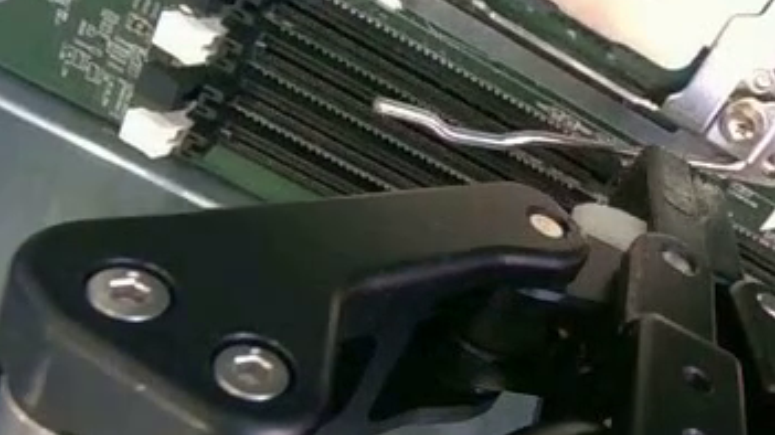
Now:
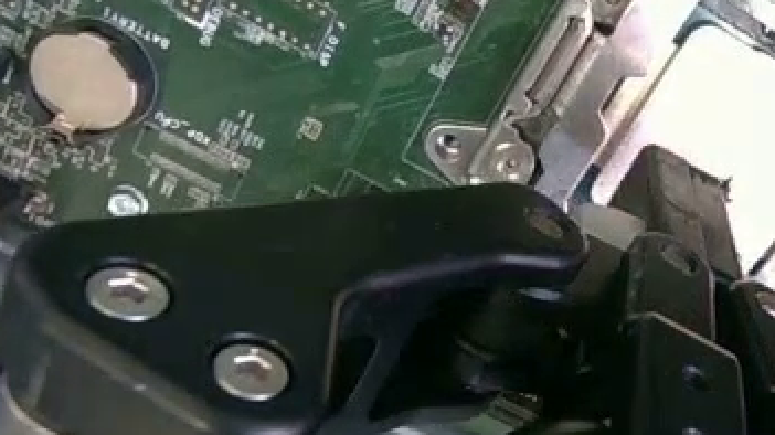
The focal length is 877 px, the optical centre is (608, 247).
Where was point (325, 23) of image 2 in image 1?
out of view
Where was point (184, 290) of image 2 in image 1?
on the gripper
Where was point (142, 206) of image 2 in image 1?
out of view
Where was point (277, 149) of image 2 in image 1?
out of view
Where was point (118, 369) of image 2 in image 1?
on the gripper
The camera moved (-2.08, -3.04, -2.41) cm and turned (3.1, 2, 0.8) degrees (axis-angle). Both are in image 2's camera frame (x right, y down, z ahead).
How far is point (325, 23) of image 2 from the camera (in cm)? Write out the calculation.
Same point in image 1: out of view, so can't triangulate
Depth ~ 17.0 cm
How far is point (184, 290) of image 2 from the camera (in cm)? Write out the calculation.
Same point in image 1: it moves with the camera, so can't triangulate
Depth ~ 7.4 cm
